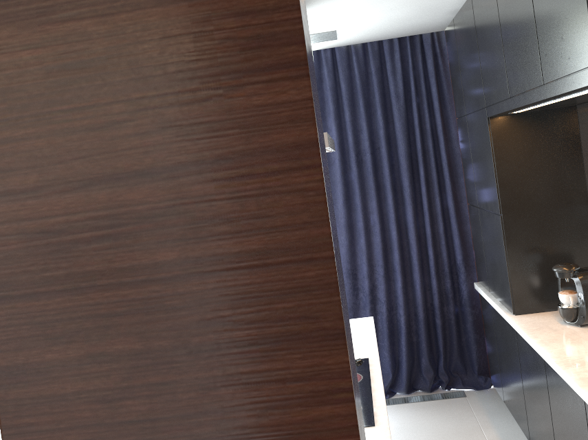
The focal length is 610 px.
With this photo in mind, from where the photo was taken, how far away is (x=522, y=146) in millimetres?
3282

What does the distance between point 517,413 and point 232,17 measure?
3.74 m

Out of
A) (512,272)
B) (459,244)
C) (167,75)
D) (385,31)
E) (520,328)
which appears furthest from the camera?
(459,244)

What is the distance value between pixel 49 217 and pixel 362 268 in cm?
405

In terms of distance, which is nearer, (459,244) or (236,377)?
(236,377)

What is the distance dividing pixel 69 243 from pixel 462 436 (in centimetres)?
369

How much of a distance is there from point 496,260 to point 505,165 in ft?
2.02

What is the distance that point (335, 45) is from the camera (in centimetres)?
420

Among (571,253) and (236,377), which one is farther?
(571,253)

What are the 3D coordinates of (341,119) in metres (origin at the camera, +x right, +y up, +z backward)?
(0.34, 0.73, -4.36)

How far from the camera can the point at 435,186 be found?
431cm

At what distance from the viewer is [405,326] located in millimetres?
4391

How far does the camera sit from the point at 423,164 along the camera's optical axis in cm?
428

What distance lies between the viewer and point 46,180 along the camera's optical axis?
18.2 inches

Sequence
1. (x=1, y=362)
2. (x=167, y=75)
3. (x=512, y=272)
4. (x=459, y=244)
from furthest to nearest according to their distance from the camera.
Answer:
(x=459, y=244) → (x=512, y=272) → (x=1, y=362) → (x=167, y=75)

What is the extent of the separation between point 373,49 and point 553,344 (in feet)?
7.74

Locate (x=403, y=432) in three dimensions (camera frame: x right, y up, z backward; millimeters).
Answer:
(687, -1329, -3894)

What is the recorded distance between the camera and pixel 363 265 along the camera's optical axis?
14.5 feet

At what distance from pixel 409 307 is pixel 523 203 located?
1.43 metres

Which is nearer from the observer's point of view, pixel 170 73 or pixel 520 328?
pixel 170 73

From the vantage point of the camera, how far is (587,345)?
9.06ft

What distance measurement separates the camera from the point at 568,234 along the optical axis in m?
3.31

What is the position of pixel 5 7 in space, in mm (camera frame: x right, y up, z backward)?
(-217, 160, -451)
